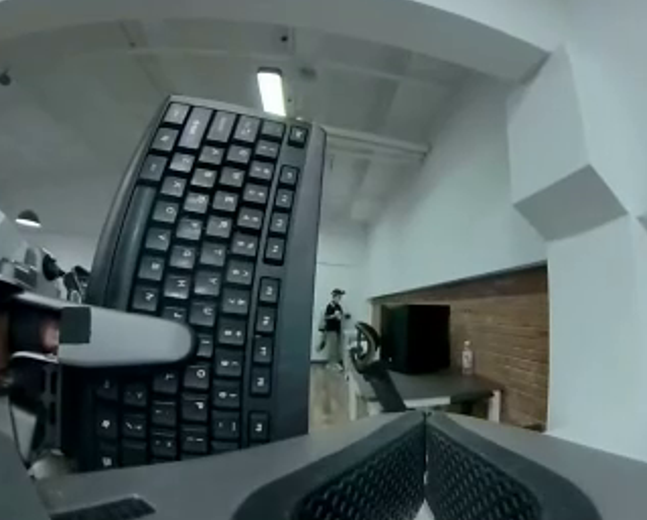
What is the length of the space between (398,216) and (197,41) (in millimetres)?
2698

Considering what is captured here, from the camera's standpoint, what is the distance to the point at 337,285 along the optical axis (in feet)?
16.81

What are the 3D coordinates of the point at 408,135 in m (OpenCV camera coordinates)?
(0.847, -1.353, 3.059)

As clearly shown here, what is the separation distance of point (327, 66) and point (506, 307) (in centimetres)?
230.2

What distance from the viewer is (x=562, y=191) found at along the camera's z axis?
2.480ft

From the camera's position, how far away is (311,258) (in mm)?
219

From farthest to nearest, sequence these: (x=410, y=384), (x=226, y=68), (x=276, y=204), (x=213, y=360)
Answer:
1. (x=226, y=68)
2. (x=410, y=384)
3. (x=276, y=204)
4. (x=213, y=360)

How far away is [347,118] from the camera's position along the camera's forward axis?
3112 millimetres

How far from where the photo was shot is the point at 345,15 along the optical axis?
916mm

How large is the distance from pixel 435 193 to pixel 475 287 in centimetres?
97.8

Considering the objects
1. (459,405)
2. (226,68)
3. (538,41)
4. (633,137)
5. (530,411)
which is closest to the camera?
(633,137)

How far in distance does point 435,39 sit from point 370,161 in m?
2.91

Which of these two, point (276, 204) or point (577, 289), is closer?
point (276, 204)

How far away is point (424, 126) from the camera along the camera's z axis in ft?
9.40

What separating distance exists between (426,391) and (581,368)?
930 millimetres

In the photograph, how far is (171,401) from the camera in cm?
18.2

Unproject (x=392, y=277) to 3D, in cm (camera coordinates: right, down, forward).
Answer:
(82.4, 21.4, 368.0)

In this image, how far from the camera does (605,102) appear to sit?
0.64 m

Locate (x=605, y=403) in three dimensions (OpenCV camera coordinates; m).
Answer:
(0.810, 0.462, 0.606)

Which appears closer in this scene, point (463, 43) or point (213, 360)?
point (213, 360)

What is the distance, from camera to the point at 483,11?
78.7 centimetres

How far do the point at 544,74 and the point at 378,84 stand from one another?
1.94m

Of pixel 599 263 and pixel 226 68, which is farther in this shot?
pixel 226 68
